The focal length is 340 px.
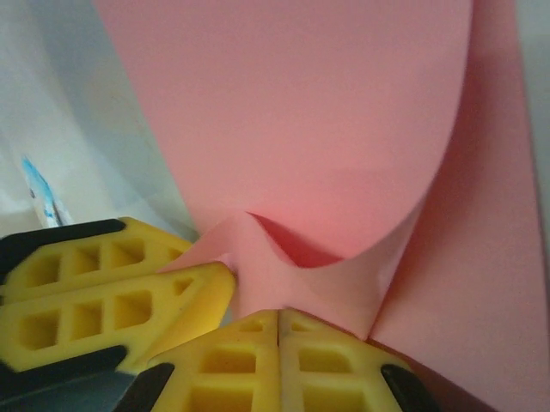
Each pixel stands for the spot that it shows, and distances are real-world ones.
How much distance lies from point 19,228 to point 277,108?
722mm

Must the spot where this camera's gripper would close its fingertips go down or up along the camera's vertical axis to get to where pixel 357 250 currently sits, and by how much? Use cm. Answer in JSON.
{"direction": "up", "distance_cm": 2.5}

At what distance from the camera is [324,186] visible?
0.067 meters

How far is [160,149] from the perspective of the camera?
11.9cm

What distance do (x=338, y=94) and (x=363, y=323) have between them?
0.159 ft

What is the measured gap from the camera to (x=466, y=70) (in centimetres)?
4.1

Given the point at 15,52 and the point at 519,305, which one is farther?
the point at 15,52

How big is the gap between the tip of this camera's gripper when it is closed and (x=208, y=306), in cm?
2.3

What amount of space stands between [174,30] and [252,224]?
5.3cm

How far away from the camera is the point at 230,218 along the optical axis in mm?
99

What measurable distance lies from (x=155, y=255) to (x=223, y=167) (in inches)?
1.53

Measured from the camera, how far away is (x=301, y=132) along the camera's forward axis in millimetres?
66

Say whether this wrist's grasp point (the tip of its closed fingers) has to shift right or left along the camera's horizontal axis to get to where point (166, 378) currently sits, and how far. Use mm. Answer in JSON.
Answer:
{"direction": "left", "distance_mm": 20}

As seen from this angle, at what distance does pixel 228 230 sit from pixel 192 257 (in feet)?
0.049

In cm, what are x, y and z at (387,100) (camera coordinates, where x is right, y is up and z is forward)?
(1.7, 1.6, 5.0)

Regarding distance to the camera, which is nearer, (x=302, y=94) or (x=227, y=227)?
(x=302, y=94)

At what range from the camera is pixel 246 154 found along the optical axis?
82 mm

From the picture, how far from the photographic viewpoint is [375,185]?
0.058m

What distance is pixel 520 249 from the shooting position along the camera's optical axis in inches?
1.80

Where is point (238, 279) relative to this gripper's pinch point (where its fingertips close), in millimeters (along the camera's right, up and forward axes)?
(-13, 10, 17)

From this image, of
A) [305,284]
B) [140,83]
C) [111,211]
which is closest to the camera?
[305,284]

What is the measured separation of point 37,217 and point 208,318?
67.7cm

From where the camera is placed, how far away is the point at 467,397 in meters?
0.062

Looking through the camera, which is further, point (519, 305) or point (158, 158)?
point (158, 158)

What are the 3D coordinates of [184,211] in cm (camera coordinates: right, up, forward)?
(-3.3, -0.2, 12.5)

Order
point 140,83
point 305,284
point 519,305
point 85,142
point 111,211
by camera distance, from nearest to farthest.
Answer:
1. point 519,305
2. point 305,284
3. point 140,83
4. point 85,142
5. point 111,211

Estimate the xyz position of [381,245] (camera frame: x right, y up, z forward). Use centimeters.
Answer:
(2.0, -0.7, 6.1)
